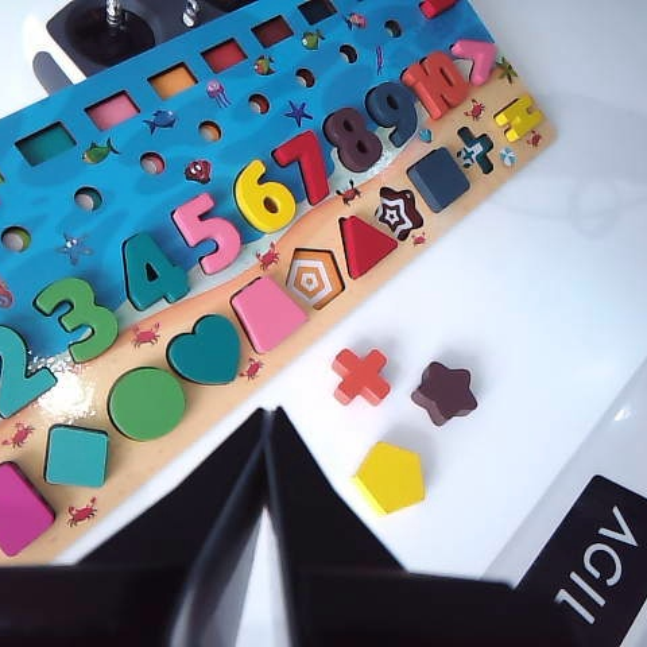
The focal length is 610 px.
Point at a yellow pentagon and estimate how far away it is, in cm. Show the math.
Position in the image: (388, 477)
Edges: (371, 449), (413, 504)
Size in the image = √((413 - 371)² + (504 - 449)²) = 69 px
Real size ≈ 3.2 cm
Distance from the camera = focal length · real size / size in the image = 610 · 3.2 / 69 = 28.3 cm
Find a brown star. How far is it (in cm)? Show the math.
Position in the image: (442, 394)
Edges: (425, 369), (467, 414)
Size in the image = √((467 - 425)² + (414 - 369)²) = 62 px
Real size ≈ 3.1 cm
Distance from the camera = focal length · real size / size in the image = 610 · 3.1 / 62 = 30.5 cm
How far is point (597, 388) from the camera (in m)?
0.36
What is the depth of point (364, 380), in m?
0.32
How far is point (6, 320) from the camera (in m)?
0.28
